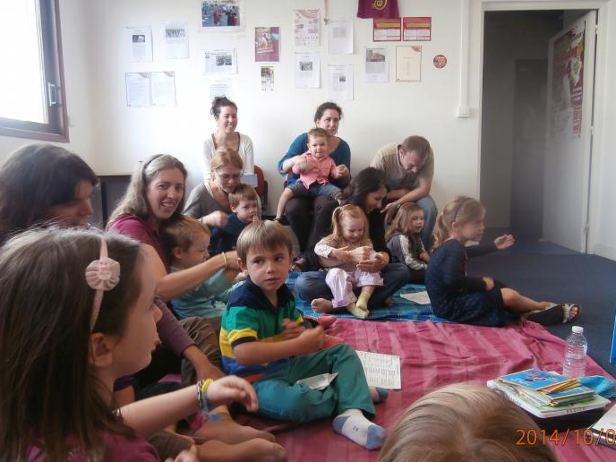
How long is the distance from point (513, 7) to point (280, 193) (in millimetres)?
2604

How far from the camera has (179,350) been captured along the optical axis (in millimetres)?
1392

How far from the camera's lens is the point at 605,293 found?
2.83 m

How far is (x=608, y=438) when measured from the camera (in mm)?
1241

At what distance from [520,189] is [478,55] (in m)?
2.55

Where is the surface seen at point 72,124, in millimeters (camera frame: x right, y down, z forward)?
(-2007, -915, 3904)

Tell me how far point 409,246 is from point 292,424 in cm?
213

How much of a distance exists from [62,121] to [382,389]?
3.47 m

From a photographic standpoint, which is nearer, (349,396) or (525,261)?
(349,396)

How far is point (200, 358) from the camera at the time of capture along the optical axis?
1.39 m

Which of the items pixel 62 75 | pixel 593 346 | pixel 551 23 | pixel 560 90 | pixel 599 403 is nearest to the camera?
pixel 599 403

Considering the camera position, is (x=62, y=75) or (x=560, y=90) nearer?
(x=62, y=75)

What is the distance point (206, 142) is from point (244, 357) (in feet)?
9.24

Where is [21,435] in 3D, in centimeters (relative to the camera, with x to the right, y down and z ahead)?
(-38, 27, 61)

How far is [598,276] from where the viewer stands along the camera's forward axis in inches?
129

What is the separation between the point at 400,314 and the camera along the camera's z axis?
250 centimetres

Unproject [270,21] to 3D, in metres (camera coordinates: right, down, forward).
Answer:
(-0.33, -1.85, 4.01)

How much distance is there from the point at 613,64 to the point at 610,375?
329 cm

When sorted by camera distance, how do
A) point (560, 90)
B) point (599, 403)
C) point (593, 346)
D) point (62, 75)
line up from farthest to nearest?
point (560, 90), point (62, 75), point (593, 346), point (599, 403)

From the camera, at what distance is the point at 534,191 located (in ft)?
19.1

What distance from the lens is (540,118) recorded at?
5.79 metres

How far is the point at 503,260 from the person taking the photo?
3.92 metres

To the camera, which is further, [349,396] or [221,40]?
[221,40]
